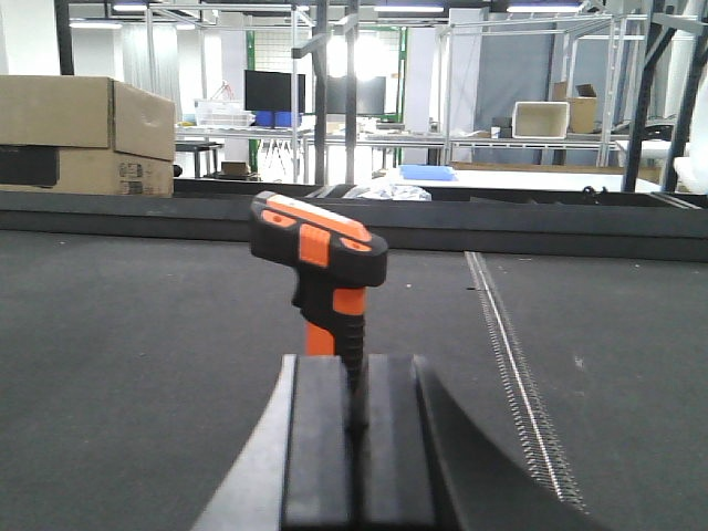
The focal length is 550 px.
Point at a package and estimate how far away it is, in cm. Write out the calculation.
Location: (84, 135)
Edge pixels: (85, 193), (88, 77)
Span in pixels = sqrt((88 - 85)^2 + (193 - 77)^2) = 116 px
Physical span: about 21.6 cm
Depth = focal length * physical span / span in pixels = 550 * 21.6 / 116 = 102.4 cm
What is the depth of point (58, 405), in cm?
46.2
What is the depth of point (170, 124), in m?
1.268
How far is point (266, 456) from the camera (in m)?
0.088
